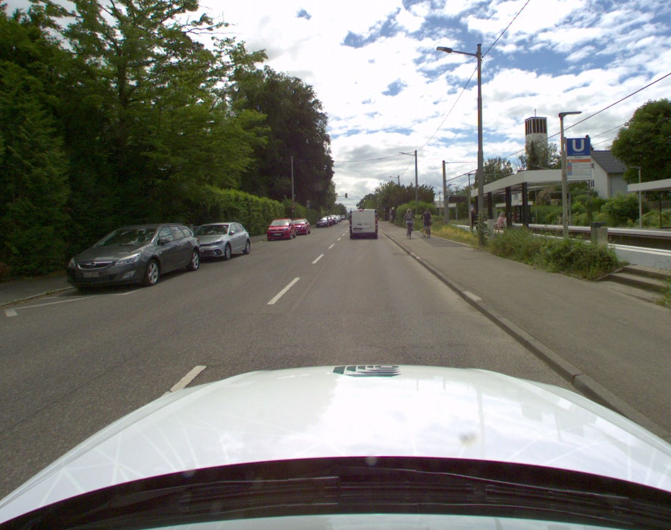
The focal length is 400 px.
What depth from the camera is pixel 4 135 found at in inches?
446

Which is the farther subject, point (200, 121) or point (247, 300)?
point (200, 121)

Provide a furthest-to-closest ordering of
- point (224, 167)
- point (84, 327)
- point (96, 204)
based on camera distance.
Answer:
1. point (224, 167)
2. point (96, 204)
3. point (84, 327)

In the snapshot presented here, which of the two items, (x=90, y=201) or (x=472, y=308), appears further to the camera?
(x=90, y=201)

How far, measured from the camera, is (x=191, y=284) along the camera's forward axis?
10.3m

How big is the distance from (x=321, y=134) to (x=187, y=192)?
51388mm

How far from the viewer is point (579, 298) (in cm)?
670

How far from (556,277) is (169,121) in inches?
537

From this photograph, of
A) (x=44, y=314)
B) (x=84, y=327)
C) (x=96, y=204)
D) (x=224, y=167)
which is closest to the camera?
(x=84, y=327)

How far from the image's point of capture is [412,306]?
686 centimetres

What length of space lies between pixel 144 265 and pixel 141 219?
7636 millimetres

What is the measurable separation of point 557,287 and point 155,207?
14.8 m

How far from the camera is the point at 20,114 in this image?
11.2 metres

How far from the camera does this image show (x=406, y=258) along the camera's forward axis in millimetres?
14408

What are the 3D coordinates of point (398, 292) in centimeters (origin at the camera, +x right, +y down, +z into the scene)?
(129, 52, 819)

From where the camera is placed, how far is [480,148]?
16463 mm

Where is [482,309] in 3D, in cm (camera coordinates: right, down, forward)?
(233, 67, 635)

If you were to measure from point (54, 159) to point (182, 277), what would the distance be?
15.9ft

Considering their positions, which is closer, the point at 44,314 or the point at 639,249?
the point at 44,314

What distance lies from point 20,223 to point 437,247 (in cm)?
1452

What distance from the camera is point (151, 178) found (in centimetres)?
1607

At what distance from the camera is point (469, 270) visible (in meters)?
10.3

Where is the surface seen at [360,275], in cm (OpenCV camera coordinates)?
(69, 25, 1054)
